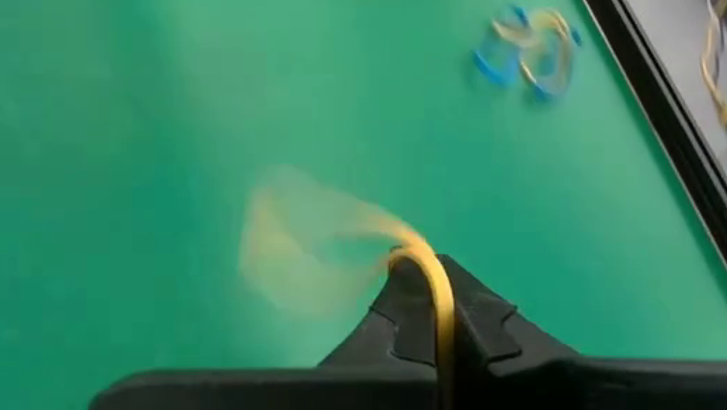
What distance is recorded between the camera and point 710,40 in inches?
81.55

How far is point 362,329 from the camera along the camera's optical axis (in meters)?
0.069

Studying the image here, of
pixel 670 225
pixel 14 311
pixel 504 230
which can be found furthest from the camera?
pixel 670 225

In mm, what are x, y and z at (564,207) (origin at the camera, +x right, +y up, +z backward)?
(132, -1, -291)

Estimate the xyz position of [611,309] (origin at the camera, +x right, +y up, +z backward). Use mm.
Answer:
(151, -64, -271)

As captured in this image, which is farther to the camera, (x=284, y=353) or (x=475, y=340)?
(x=284, y=353)

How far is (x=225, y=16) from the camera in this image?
266 mm

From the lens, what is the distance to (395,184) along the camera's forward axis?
258 mm

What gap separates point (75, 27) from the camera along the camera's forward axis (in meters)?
0.235

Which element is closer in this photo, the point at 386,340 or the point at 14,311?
the point at 386,340

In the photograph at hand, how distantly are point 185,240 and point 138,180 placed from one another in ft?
0.121

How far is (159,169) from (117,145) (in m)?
0.022

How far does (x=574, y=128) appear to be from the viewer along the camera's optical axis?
322 mm

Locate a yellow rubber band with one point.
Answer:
[299, 247]

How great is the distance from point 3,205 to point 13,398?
77 millimetres

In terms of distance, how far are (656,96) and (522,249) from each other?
19.2cm

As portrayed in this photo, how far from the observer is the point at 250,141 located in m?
0.241

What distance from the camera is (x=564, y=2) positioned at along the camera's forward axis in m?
0.375
